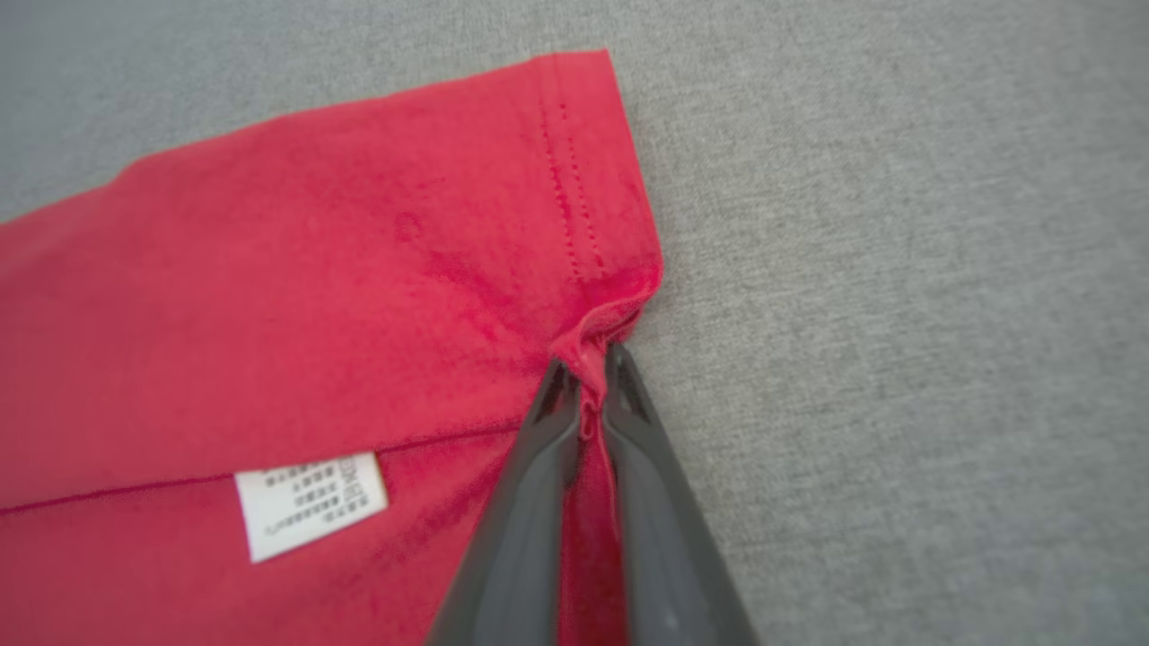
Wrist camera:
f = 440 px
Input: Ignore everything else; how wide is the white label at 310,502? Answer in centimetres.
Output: 1.5 centimetres
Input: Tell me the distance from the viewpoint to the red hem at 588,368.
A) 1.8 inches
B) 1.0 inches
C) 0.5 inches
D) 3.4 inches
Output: D) 3.4 inches
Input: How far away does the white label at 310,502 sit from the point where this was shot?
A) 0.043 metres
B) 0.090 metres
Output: B) 0.090 metres
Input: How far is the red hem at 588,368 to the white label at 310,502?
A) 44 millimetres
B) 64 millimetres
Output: B) 64 millimetres
